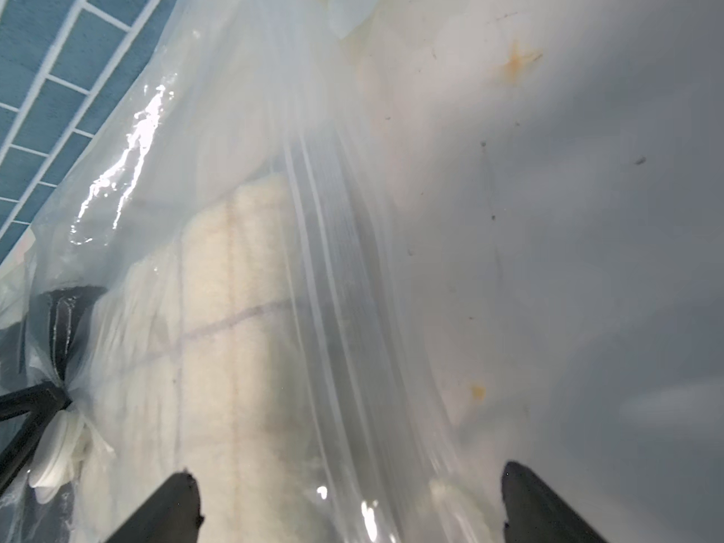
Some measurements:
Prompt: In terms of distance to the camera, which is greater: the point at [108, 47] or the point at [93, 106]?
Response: the point at [93, 106]

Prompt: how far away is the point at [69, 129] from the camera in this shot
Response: 0.398m

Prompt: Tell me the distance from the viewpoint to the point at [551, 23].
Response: 0.127m

